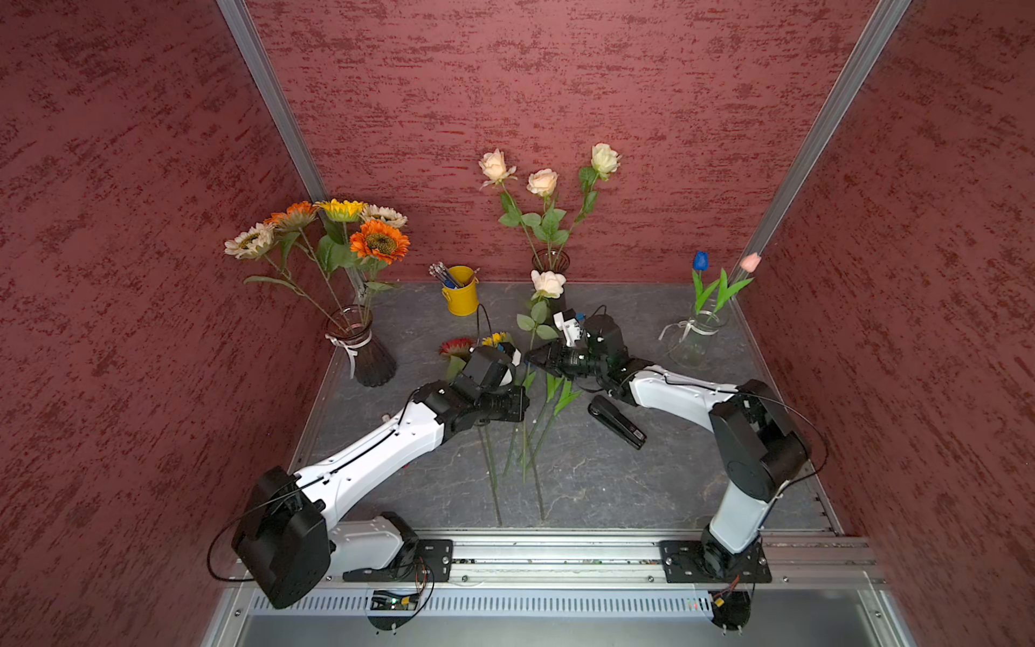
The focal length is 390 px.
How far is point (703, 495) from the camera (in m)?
0.84
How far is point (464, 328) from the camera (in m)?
1.13
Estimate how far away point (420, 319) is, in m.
1.15
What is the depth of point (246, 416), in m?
0.78
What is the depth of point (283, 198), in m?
0.89
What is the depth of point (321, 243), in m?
0.81
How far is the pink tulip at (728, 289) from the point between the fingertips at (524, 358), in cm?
50.6
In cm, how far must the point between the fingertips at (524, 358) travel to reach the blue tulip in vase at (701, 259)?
46.0
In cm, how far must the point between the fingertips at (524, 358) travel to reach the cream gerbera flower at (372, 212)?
44.1
